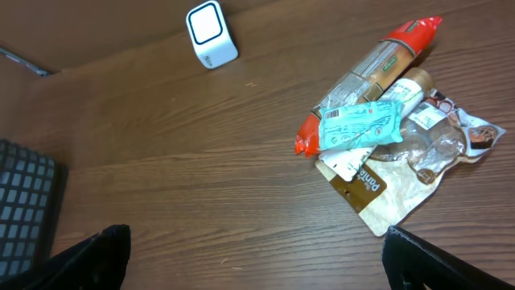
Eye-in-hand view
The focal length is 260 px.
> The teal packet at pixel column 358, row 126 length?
About 11.7 cm.
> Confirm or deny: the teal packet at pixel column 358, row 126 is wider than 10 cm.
No.
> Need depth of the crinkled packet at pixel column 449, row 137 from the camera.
About 36.9 cm.
